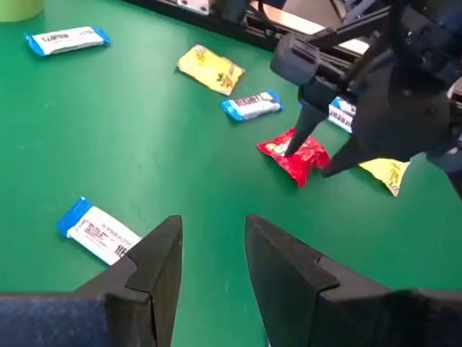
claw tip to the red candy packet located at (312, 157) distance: 28 cm
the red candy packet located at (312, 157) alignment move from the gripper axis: 13 cm right and 5 cm down
